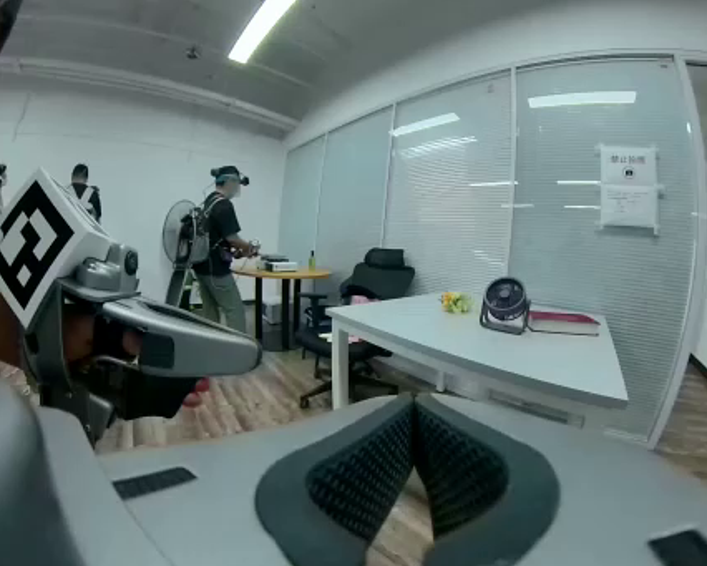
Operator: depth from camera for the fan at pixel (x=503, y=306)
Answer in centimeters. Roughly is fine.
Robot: Around 77 centimeters.
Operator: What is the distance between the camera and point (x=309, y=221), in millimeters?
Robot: Depth: 3145 millimeters.
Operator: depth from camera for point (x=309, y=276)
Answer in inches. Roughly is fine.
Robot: Point (x=309, y=276) sits about 91 inches away.
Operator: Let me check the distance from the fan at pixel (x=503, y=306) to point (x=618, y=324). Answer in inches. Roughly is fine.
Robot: Around 36 inches, point to point.
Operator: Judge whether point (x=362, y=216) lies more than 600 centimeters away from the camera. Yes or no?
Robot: No.
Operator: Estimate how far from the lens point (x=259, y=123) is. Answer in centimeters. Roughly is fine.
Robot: 353 centimeters.
